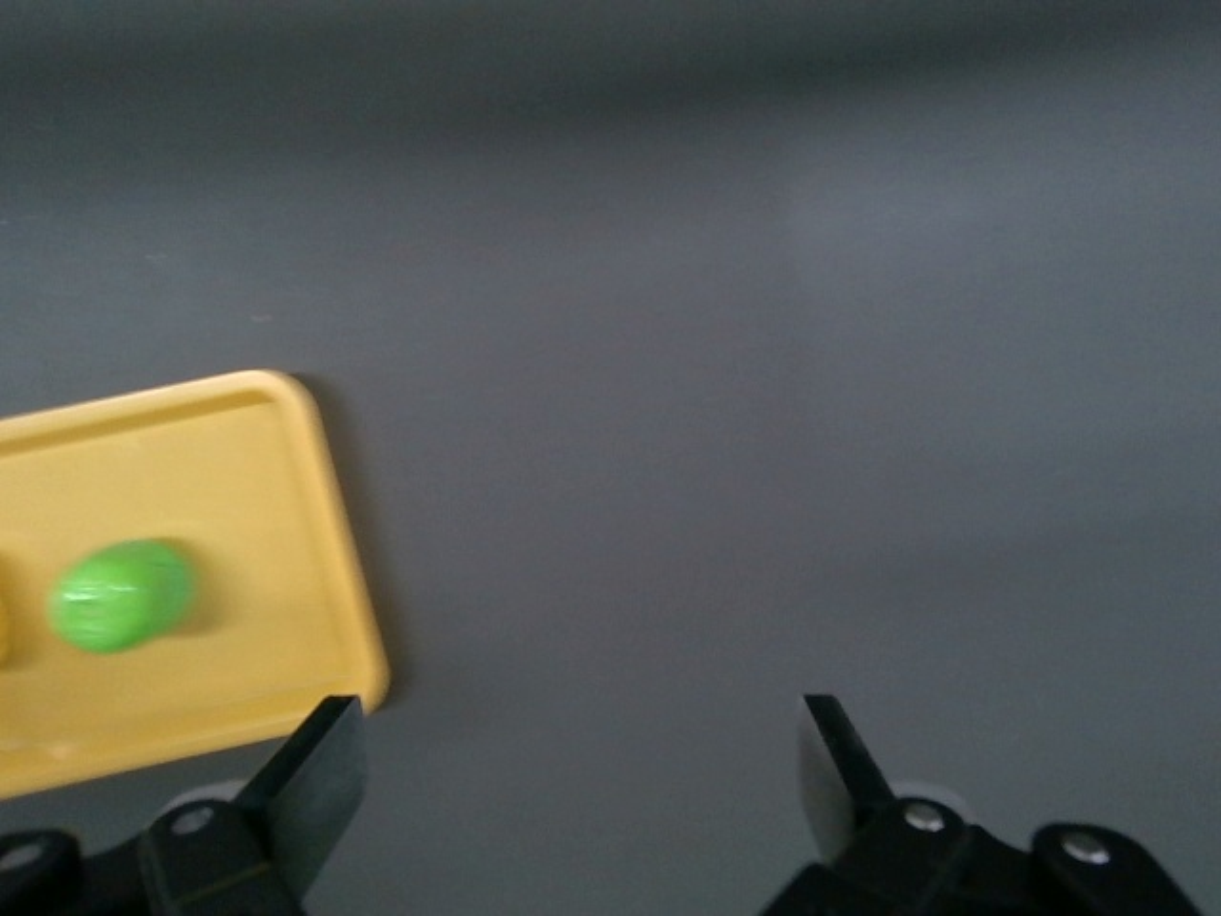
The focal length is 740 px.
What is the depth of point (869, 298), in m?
0.55
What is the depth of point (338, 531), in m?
0.53
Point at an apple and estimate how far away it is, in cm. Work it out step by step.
Location: (121, 594)
Edges: (103, 548), (140, 642)
Span in pixels = √((140 − 103)² + (642 − 548)²) = 101 px
Physical span ≈ 7.1 cm
Distance from the camera = focal length × physical span / span in pixels = 740 × 7.1 / 101 = 52.0 cm
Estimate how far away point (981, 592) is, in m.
0.59
